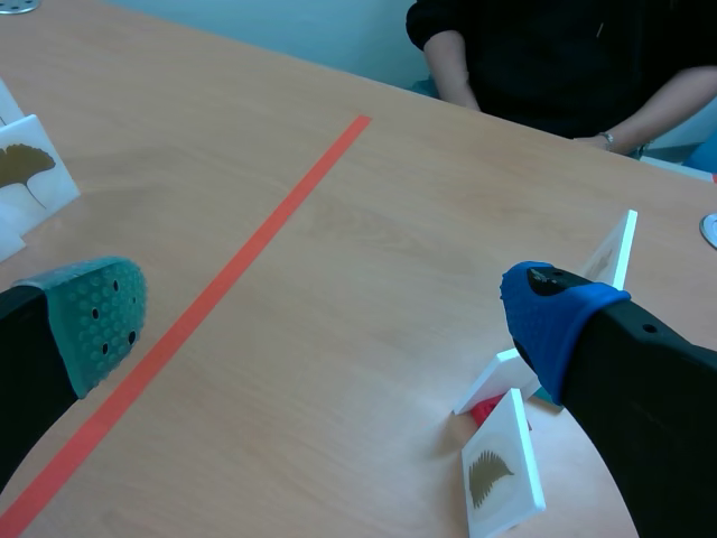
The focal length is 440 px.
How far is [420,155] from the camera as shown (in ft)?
1.89

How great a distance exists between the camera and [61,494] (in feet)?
0.99

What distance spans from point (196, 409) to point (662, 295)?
0.47m

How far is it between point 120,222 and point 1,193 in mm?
102

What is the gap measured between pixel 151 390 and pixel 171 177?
26.6 centimetres

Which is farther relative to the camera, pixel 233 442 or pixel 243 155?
pixel 243 155

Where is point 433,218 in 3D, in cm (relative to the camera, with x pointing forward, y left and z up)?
(50.5, -7.8, 5.7)

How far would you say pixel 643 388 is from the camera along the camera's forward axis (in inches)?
2.88

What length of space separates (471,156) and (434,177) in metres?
0.07

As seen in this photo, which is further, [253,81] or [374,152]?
[253,81]

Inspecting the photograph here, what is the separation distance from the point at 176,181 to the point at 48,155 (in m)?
0.12

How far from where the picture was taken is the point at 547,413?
0.37 m

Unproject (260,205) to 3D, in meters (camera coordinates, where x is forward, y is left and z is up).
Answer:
(0.495, 0.118, 0.069)

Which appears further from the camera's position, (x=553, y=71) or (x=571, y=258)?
(x=553, y=71)

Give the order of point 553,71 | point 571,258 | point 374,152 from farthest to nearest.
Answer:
point 553,71 > point 374,152 > point 571,258

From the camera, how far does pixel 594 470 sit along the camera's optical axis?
343mm

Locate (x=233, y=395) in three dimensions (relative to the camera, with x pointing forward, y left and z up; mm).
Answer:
(358, 108, -105)

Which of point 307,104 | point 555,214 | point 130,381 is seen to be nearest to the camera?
point 130,381

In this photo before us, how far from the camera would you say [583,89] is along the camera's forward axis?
0.72 m

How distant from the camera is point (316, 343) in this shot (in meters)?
0.39

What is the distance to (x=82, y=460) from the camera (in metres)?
0.32

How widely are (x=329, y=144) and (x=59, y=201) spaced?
1.038ft

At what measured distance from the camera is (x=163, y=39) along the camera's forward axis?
0.72m
